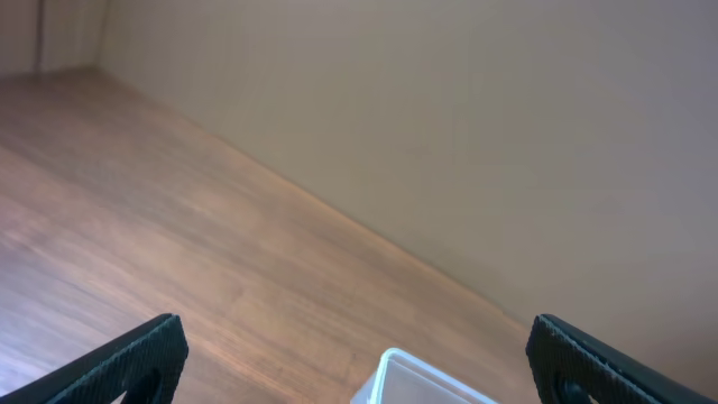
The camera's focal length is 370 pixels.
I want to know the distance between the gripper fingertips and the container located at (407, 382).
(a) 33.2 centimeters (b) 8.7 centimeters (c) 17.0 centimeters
(a) 33.2 centimeters
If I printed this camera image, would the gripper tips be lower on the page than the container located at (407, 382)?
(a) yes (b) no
(b) no
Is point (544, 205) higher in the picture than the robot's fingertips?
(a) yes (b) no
(a) yes
